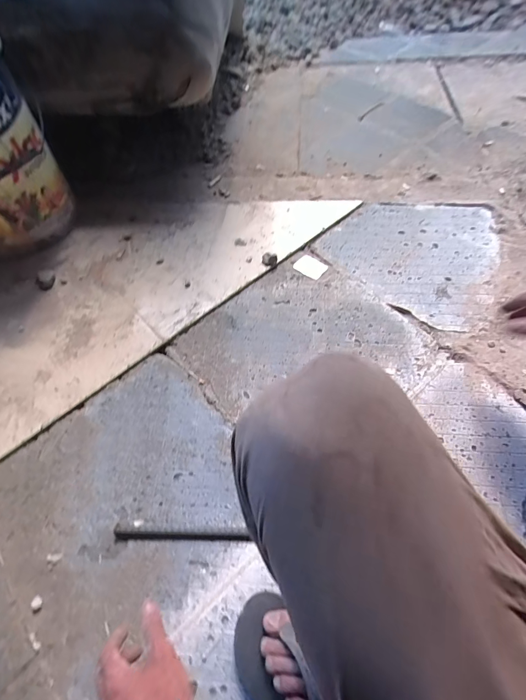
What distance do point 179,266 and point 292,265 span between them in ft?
0.840

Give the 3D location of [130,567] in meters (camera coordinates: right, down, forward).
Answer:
(-0.193, 0.317, 0.507)

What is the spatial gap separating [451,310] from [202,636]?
69.0cm

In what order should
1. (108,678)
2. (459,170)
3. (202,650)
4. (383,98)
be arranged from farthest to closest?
(383,98) → (459,170) → (202,650) → (108,678)

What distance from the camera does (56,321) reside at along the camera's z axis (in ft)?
2.400

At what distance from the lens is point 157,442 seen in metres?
0.600

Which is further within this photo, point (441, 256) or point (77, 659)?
point (441, 256)

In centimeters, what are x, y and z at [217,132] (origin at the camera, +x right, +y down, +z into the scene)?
(-15.1, -71.5, 114.9)

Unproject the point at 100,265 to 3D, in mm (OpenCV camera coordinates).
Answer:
(-376, -196, 807)

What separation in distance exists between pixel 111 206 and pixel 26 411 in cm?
55.5

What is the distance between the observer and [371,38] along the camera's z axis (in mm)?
1453

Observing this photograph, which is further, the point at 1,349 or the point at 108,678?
the point at 1,349

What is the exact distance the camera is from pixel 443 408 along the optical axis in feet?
1.970

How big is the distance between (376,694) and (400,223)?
850 mm

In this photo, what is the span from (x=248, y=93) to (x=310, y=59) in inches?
16.51

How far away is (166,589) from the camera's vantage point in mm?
491

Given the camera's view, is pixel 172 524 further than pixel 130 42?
No

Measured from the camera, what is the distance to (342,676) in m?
0.191

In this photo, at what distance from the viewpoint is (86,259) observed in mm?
816

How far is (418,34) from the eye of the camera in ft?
4.447

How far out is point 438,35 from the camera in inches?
52.82

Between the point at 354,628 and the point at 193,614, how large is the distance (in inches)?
15.26

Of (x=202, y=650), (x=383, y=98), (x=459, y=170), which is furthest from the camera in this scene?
(x=383, y=98)
